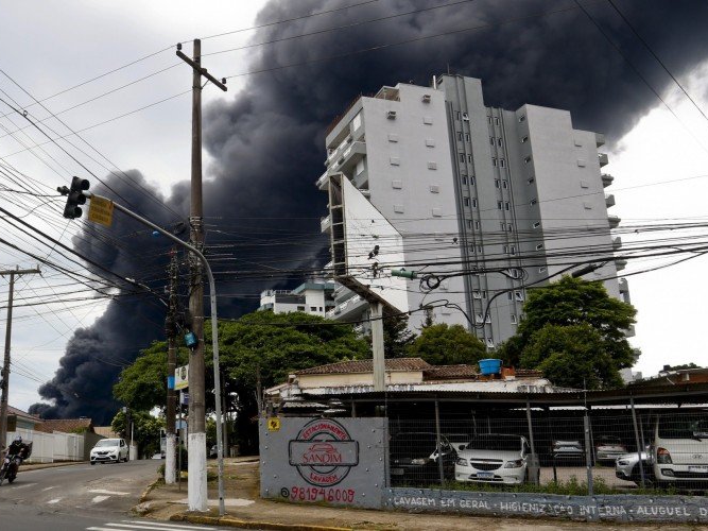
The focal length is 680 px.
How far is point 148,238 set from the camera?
5318 centimetres

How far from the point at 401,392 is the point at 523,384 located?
18171mm

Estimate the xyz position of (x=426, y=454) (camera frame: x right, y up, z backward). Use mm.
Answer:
(1698, -4432, -16022)

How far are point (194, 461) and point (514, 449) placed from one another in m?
7.48

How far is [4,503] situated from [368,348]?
41.0 metres

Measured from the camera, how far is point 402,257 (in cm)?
2701

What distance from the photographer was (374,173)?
71.8 metres

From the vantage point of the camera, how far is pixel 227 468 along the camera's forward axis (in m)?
27.9

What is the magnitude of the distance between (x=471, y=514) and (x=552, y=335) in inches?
1352

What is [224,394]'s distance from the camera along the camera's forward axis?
50960 mm

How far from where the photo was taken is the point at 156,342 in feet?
178

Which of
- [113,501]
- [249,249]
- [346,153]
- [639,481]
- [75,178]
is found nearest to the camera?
[75,178]

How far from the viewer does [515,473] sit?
15.7 m

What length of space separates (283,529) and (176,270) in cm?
1245

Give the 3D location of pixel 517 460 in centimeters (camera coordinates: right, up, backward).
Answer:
(382, -455, -1591)

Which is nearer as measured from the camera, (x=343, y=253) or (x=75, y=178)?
(x=75, y=178)

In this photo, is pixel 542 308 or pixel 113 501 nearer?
pixel 113 501

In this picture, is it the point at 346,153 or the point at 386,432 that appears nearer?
the point at 386,432

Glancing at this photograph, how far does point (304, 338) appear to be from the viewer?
2035 inches

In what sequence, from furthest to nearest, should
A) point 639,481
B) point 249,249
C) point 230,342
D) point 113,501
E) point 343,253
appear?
point 230,342 > point 249,249 > point 343,253 > point 113,501 > point 639,481

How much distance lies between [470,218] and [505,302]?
10425mm

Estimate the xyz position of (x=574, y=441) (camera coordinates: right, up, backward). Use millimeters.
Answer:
(5275, -4197, -16253)

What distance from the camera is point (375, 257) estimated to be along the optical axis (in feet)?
78.7
